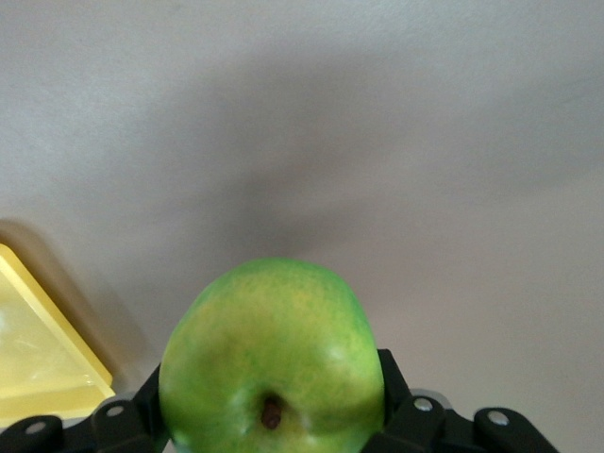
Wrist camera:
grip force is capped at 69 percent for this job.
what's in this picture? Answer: a green apple sits between two black gripper fingers over a plain pale surface, with part of a yellow plastic container at the left edge.
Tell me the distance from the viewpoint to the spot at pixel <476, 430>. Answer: 10.0 centimeters
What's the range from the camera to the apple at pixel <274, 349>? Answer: 11.2 centimeters
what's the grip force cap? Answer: 69 percent
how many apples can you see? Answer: there's just one apple.
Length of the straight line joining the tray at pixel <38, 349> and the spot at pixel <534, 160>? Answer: 56.9 centimeters
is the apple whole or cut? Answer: it looks whole
